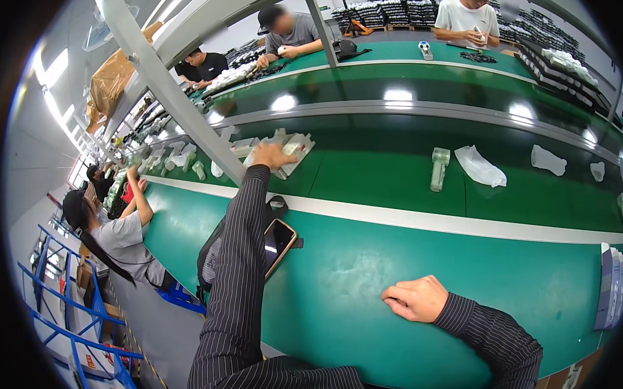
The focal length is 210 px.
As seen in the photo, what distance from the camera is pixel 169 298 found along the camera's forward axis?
0.94 metres

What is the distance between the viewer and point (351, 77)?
102.8cm

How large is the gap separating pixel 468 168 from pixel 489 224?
0.15 meters

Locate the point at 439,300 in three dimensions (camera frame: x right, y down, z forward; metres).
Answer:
(0.212, 0.180, 0.267)

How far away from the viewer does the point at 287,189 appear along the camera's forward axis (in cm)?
60.6

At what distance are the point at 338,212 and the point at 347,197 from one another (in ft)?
0.18

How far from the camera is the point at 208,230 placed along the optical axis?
0.63m

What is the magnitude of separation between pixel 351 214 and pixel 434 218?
187mm

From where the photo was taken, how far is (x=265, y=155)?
0.52m

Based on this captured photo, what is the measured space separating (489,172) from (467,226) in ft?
0.54

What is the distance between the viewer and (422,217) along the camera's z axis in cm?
40.0

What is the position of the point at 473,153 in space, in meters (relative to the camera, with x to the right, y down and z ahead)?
(0.428, -0.110, 0.420)

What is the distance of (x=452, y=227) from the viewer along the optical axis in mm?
354

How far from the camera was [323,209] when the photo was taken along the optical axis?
0.50 metres

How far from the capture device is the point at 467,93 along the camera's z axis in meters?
1.10

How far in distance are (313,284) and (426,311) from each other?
0.799 feet

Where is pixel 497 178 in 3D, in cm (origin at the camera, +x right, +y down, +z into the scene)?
(44.0, -3.8, 34.4)
